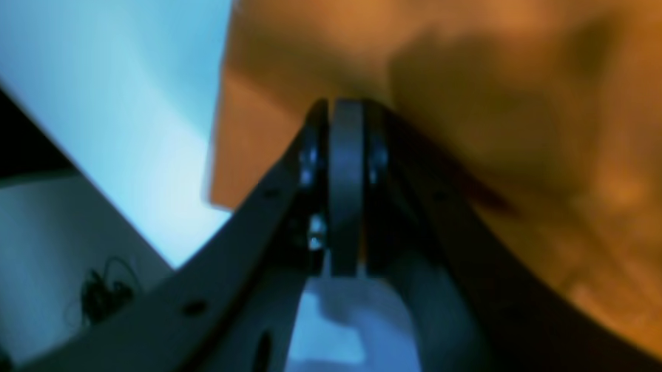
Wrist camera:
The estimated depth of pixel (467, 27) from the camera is 4 inches.
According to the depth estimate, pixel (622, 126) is 3 inches from the camera.
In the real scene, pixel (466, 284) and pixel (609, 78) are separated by 2 inches, point to point.
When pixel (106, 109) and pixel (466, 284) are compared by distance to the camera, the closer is pixel (466, 284).
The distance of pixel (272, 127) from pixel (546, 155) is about 3 inches.
